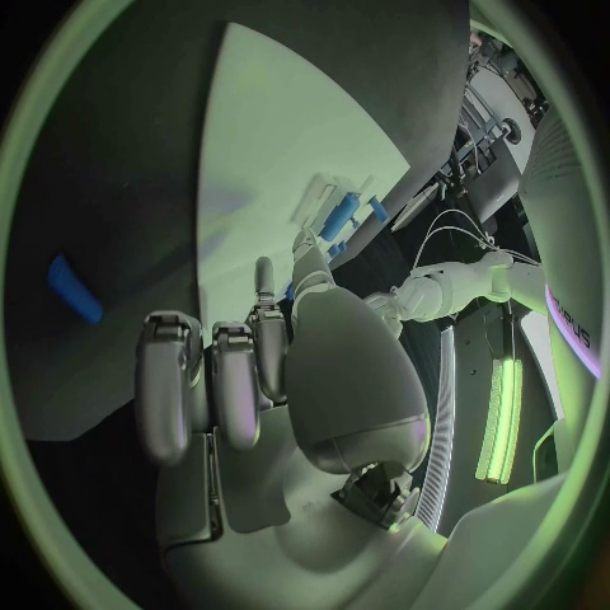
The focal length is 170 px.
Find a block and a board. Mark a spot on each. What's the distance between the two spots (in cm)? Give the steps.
Block: at (336, 214), depth ≈ 19.2 cm
Board: at (280, 115), depth ≈ 7.9 cm
Gap in the image plane ≈ 5.5 cm
Depth gap = 19.2 − 7.9 = 11.3 cm
Total distance = √(gap in the image plane² + depth gap²) = √(5.5² + 11.3²) = 12.6 cm
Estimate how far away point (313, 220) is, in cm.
19.2
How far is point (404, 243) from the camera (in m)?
2.238
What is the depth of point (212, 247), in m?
0.136
